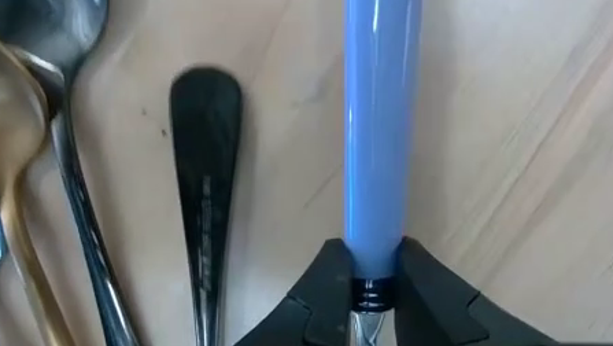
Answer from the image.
The distance from the camera to the point at x=479, y=221 is one hundred thirteen millimetres.
The vector from the point at x=333, y=4 to the point at x=493, y=72 has a length of forty-two millimetres.
From where the picture was taken, the point at x=560, y=137 is about one hundred nine millimetres away.
The image puts the point at x=331, y=88 at a depth of one hundred nine millimetres.
From where the picture was taken, the point at x=333, y=4 is about one hundred six millimetres away.
The z-distance from the camera to the point at x=369, y=201 is ninety-three millimetres.
